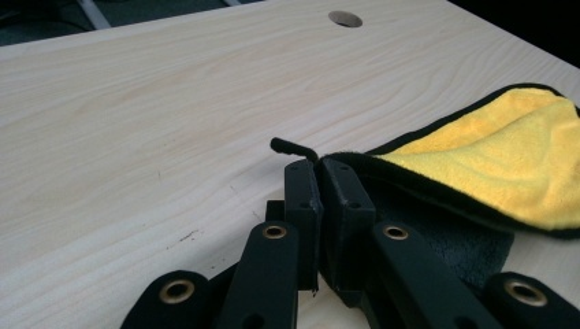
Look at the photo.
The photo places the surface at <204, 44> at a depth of 0.325 metres.
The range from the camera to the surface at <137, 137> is 0.231 metres.
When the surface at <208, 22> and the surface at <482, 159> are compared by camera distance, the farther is the surface at <208, 22>.
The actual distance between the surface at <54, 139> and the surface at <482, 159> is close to 0.332 metres.
